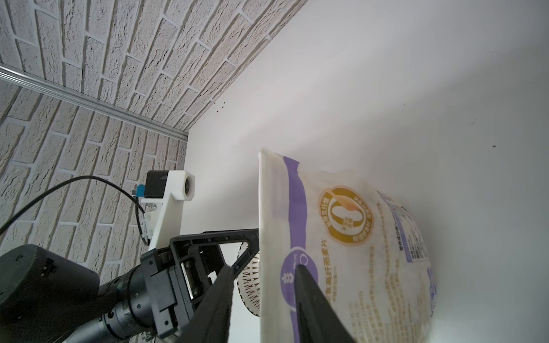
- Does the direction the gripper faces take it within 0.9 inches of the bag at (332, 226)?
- No
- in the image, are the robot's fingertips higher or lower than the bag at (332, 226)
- Lower
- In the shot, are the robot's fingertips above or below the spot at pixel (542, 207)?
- Below
